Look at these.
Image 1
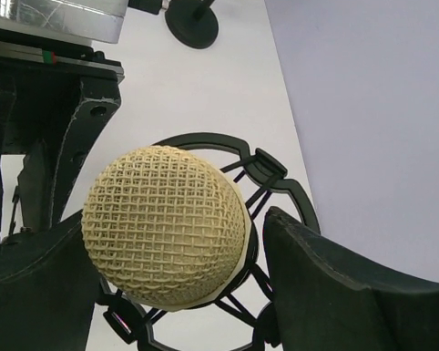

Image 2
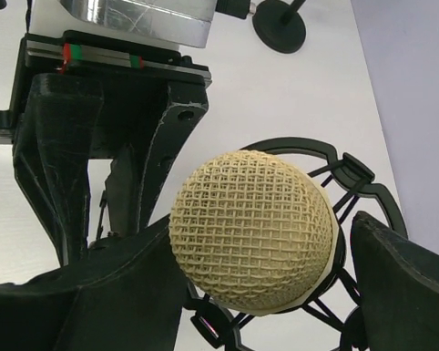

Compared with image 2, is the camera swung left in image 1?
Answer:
No.
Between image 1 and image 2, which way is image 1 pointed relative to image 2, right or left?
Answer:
Right.
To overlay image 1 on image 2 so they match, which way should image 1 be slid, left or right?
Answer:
Right.
